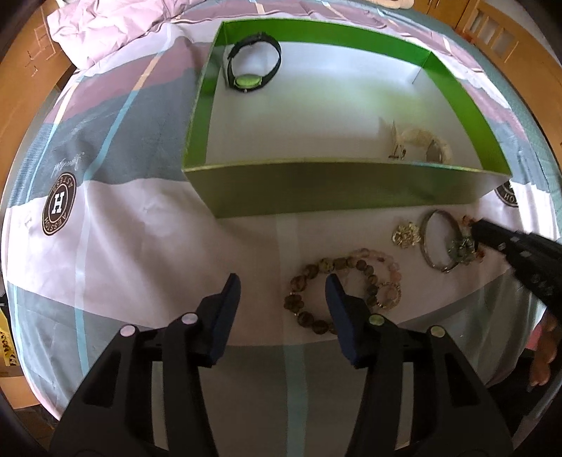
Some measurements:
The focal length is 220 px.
front-most of the surface at (122, 359), the surface at (262, 118) ... the surface at (122, 359)
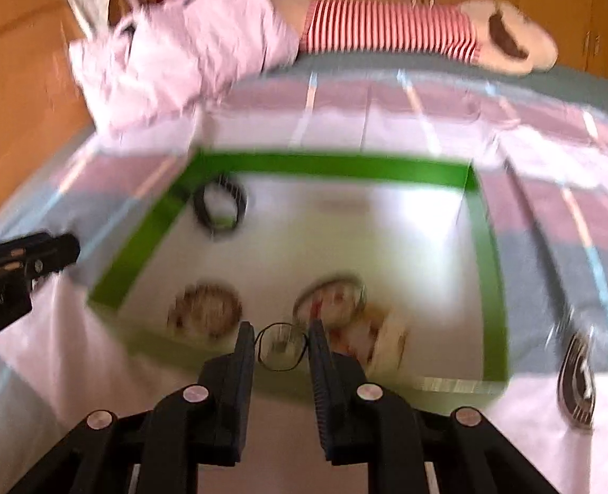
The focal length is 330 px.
front-most of the surface at (507, 262), the surface at (527, 178) ... the surface at (507, 262)
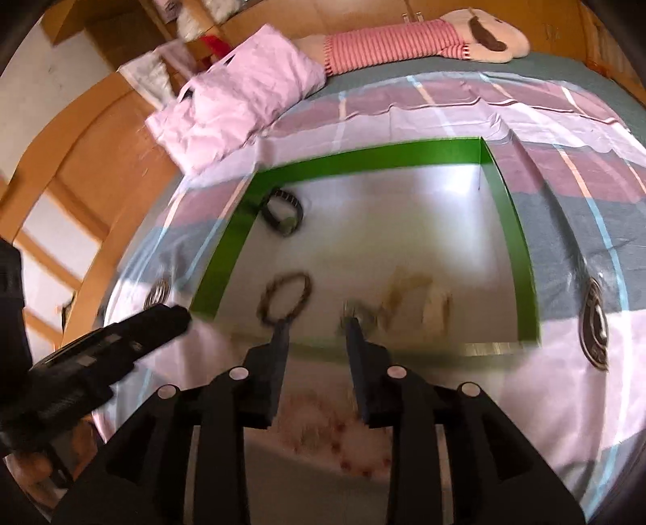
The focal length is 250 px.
front-most of the surface at (330, 440), the surface at (355, 123) ... the surface at (330, 440)
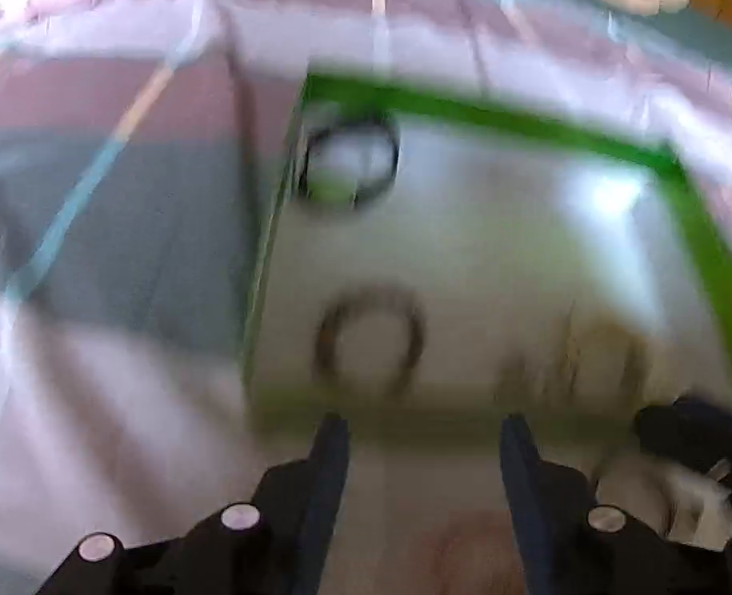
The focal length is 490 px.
front-most of the surface at (388, 584), the surface at (647, 409) ... the surface at (647, 409)
